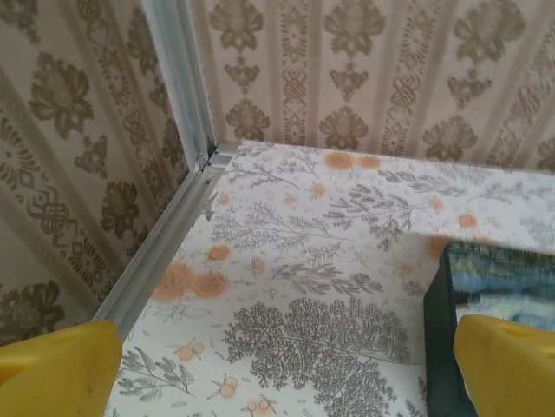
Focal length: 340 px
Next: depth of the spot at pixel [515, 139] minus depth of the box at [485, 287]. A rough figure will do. ~196 millimetres.
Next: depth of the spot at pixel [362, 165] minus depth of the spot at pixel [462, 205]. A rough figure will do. ~60 millimetres.
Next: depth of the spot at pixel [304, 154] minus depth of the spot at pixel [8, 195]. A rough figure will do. ~221 millimetres.
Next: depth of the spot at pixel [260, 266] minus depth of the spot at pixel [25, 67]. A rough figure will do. ~85 millimetres.
